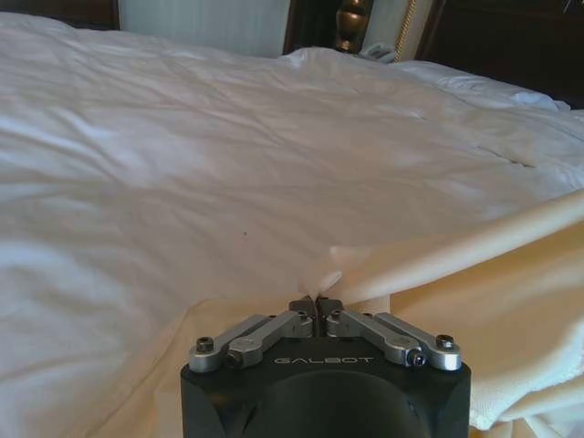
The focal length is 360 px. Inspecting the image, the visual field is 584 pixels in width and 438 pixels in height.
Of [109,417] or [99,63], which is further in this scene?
[99,63]

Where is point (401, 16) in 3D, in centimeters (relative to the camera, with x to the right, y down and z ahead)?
(70.3, -135.5, 233.6)

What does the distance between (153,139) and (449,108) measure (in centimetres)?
82.8

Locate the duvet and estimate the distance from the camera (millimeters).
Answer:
[228,156], 522 millimeters

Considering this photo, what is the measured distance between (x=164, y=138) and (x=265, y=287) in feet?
1.052

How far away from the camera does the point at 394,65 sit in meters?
1.862

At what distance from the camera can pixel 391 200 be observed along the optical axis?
0.518m

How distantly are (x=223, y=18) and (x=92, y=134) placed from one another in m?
3.267

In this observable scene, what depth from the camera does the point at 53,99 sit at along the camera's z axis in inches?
21.62

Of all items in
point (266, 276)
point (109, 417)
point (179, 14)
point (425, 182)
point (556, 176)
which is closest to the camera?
point (109, 417)

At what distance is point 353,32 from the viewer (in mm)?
2431

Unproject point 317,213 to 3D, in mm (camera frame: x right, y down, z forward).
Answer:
(29, -12, 442)

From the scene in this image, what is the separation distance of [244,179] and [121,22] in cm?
313.1

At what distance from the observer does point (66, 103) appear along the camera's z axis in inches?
21.31

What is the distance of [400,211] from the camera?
19.35 inches

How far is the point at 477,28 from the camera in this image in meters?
1.891

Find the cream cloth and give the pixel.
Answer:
(457, 274)

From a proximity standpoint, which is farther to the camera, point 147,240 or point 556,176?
point 556,176

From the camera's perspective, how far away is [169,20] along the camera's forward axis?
3.022 meters
